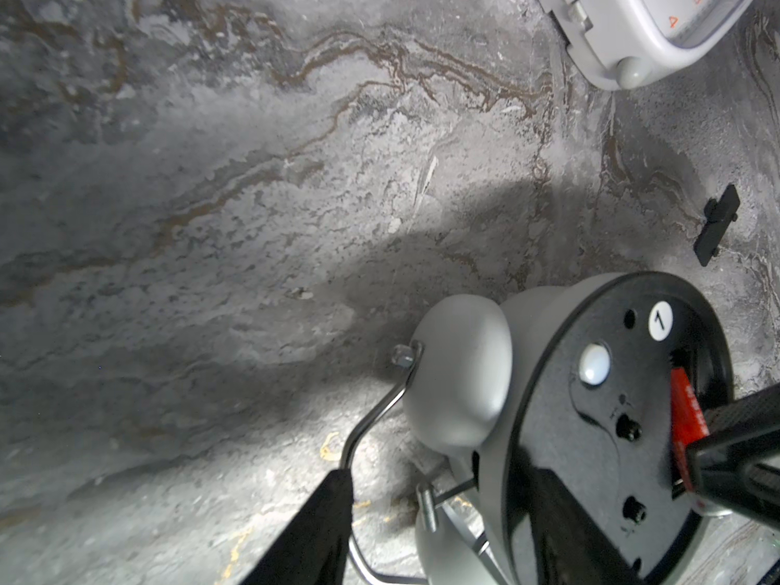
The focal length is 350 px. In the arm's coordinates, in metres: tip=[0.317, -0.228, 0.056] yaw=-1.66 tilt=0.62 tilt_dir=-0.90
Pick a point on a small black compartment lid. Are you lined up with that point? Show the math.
Small black compartment lid: at (716, 230)
Going straight down, the gripper lands at: (389, 428)
Gap right in the image ≈ 0.217 m
Gap up in the image ≈ 0.080 m
Image right, in the arm's axes = (cos(yaw), sin(yaw)) = (cos(-1.66), sin(-1.66)) = (-0.089, -0.996)
Image up, in the arm's axes = (-sin(yaw), cos(yaw)) = (0.996, -0.089)
Move = gap right · image right + gap up · image up = 0.217 · (-0.089, -0.996) + 0.080 · (0.996, -0.089) = (0.060, -0.223) m
Goal = tip + move = (0.317, -0.228) + (0.060, -0.223) = (0.377, -0.451) m
Distance to move = √(0.060² + (-0.223)²) = 0.231 m
Lined up (within 0.02 m)? 0.231 ≥ 0.02, so no
